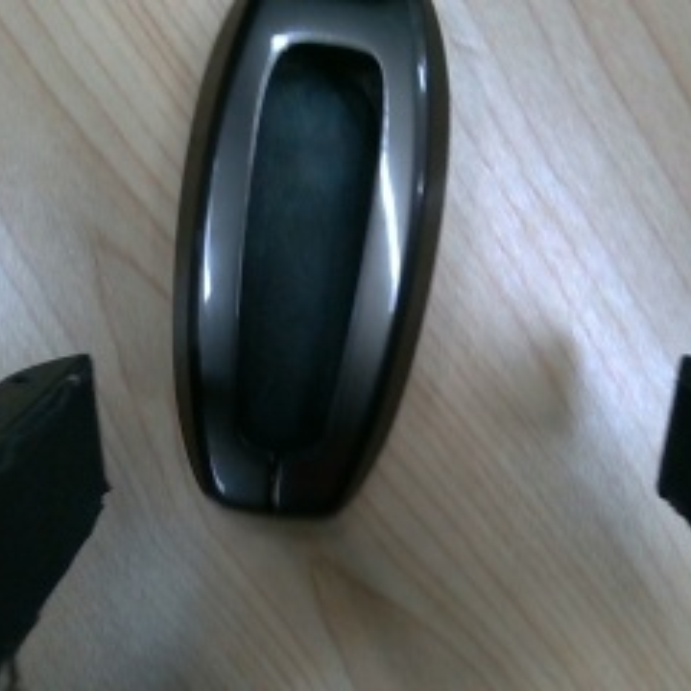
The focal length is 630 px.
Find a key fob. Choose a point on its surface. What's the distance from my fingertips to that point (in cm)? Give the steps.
Where the fingertips would meet: pixel (373, 393), depth ~ 11.2 cm
Key fob: pixel (315, 246), depth ~ 9.5 cm
Ahead = object depth - fingertip depth = 9.5 - 11.2 = -1.7 cm
Right of the fingertips ~ -1.0 cm
Down from the fingertips ~ -2.4 cm
Straight-line distance = sqrt(ahead**2 + right**2 + down**2) = sqrt((-1.7)**2 + (-1.0)**2 + (-2.4)**2) = 3.1 cm
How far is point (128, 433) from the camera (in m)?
0.118
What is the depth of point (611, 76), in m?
0.110
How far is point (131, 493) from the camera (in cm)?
11.9
